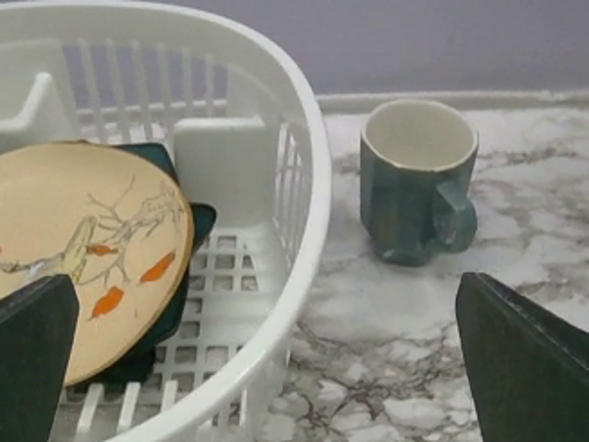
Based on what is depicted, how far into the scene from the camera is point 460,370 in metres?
0.49

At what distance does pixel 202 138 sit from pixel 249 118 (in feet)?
0.13

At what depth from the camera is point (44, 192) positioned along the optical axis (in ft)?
1.68

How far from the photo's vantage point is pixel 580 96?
73.5cm

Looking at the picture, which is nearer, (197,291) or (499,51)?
(197,291)

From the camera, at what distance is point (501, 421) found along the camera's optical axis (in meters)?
0.12

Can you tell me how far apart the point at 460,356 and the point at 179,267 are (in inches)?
8.20

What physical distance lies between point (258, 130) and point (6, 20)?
8.74 inches

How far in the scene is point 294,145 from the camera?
1.551 feet

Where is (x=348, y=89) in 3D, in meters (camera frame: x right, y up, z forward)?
(0.057, 0.139, 0.743)

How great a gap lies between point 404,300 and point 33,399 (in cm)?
43.2

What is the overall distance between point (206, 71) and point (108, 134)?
12.4cm

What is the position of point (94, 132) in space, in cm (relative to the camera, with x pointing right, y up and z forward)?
(-17.5, 7.8, 61.4)

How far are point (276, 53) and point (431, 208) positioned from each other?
15.5cm

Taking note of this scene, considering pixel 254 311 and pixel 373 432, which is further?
pixel 254 311

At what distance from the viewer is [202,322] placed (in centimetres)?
51.9

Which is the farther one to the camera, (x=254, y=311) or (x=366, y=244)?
(x=366, y=244)

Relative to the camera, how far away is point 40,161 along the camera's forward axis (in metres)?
0.52

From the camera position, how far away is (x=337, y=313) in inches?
20.94

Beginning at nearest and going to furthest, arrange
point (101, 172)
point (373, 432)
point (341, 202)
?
point (373, 432), point (101, 172), point (341, 202)

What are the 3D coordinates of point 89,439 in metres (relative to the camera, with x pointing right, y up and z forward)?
(-0.123, -0.130, 0.423)

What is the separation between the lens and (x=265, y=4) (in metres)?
0.67

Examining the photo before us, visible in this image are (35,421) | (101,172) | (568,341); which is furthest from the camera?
(101,172)
